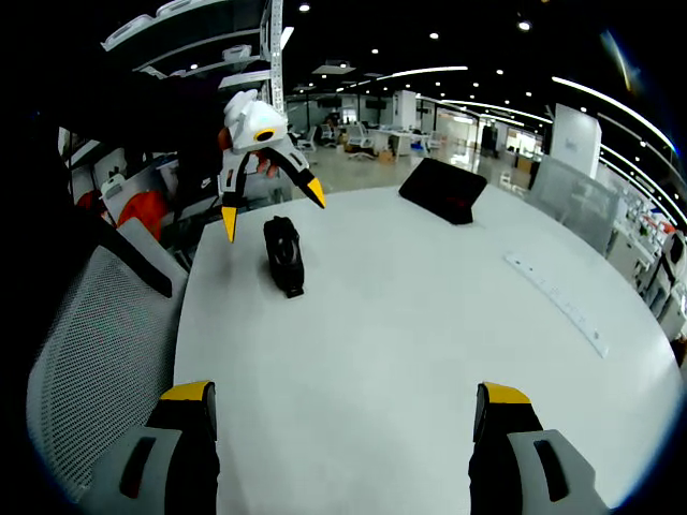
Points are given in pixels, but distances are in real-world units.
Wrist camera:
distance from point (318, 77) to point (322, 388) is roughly 250.3 in
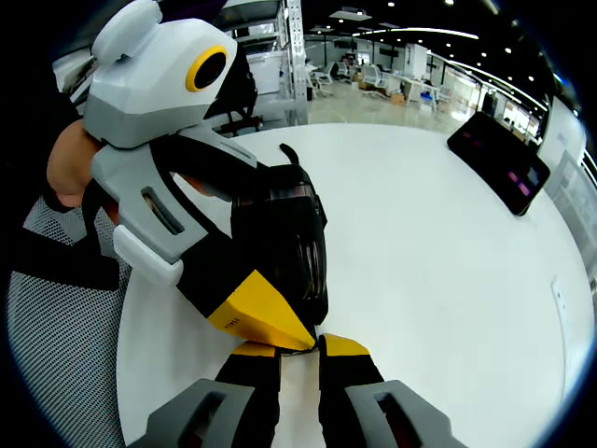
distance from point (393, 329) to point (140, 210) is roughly 6.8 in
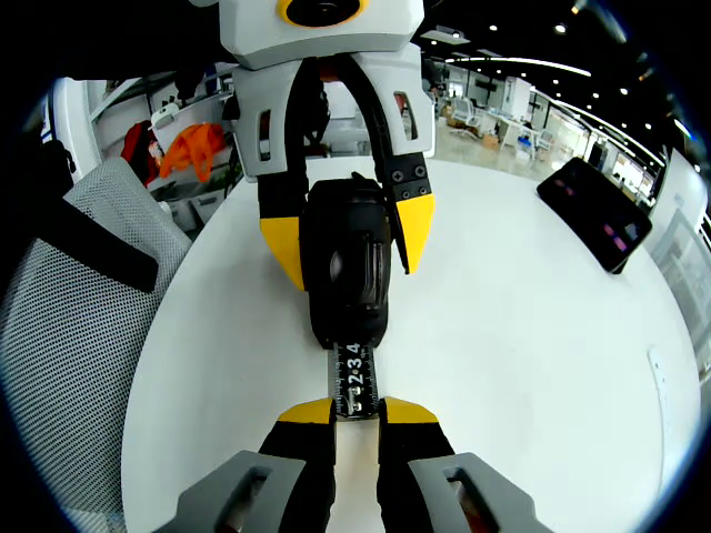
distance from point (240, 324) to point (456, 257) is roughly 7.8 in
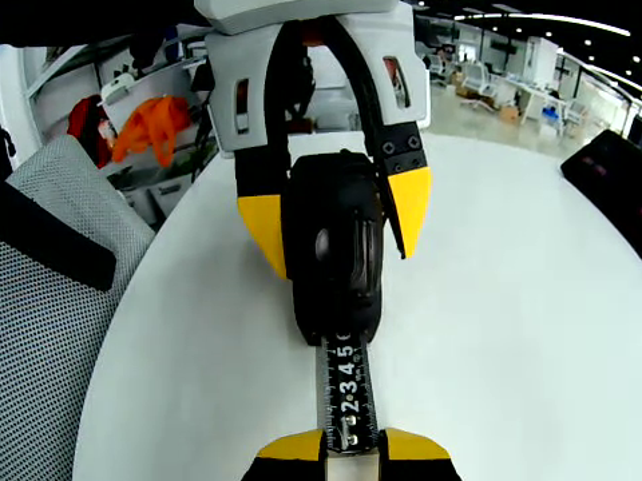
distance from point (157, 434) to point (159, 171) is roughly 61.6 in
